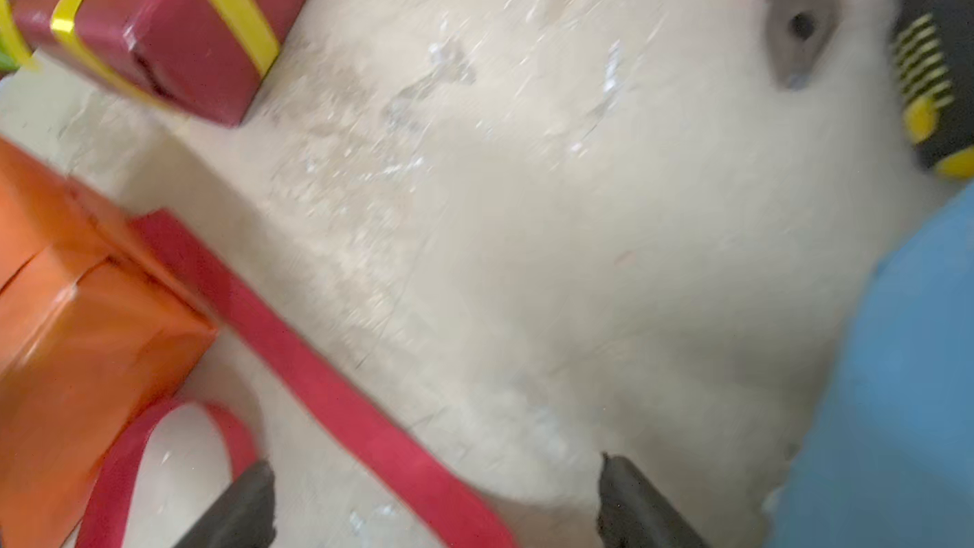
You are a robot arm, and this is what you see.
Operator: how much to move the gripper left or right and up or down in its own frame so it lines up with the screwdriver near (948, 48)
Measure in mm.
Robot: 173 right and 67 up
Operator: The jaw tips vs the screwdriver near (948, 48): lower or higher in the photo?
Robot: lower
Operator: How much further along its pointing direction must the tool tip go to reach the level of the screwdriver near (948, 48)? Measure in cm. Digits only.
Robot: 10.3
